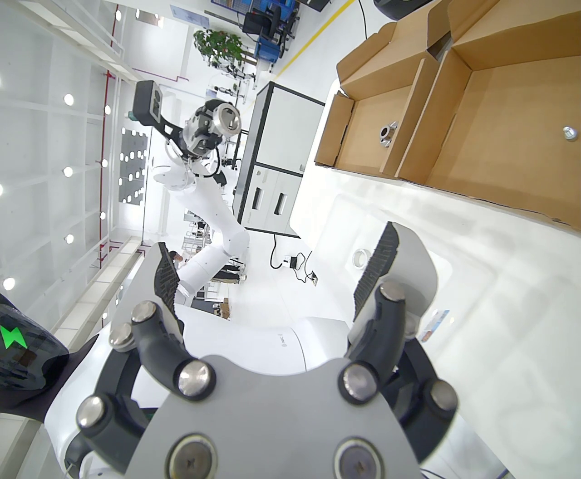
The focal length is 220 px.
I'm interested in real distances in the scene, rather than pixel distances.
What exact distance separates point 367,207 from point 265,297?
3.084 m

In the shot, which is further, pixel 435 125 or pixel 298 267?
pixel 298 267

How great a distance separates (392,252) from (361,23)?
112.35 inches

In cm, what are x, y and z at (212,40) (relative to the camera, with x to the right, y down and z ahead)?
(-117.1, -353.8, 381.9)

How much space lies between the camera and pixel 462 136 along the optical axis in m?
0.329

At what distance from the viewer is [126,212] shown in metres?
5.842

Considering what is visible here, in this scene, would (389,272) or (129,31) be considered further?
(129,31)

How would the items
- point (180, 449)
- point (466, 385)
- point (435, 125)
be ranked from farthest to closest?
point (435, 125), point (466, 385), point (180, 449)

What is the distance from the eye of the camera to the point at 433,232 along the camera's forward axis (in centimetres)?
35.8

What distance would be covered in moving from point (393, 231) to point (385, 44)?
0.806 metres

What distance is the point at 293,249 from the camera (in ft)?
9.044

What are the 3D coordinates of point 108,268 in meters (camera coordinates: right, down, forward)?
(-4.381, 0.930, 5.606)

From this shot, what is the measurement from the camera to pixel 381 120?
0.517 m

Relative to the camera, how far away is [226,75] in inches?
202.96

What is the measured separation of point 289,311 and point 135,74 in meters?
6.228

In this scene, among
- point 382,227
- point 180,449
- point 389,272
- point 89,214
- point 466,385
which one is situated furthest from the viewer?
point 89,214

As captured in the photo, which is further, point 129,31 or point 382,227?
point 129,31

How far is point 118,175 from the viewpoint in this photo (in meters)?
5.542

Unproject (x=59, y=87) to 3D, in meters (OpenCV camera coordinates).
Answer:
(-3.783, -2.560, 3.529)

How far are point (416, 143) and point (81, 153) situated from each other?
20.325ft

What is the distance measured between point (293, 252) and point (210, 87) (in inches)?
201.99

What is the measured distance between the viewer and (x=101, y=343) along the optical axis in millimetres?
360

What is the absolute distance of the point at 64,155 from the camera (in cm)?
400.8
